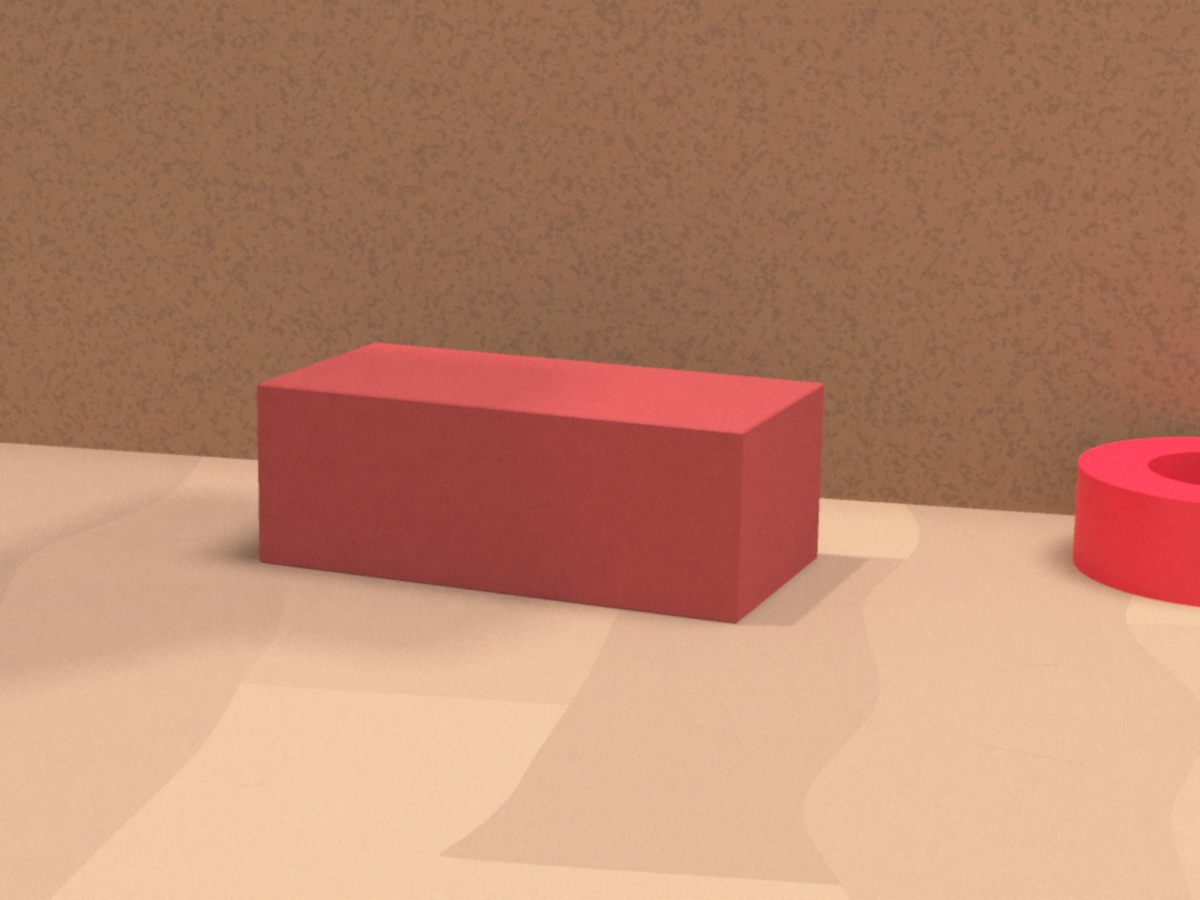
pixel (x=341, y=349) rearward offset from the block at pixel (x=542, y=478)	9.7 cm
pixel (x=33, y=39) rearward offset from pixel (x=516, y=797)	18.8 cm
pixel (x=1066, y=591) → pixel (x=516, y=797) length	14.5 cm
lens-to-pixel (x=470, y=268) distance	52.2 cm
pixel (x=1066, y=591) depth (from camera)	45.1 cm
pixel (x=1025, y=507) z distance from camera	50.8 cm
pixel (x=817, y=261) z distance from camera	50.6 cm
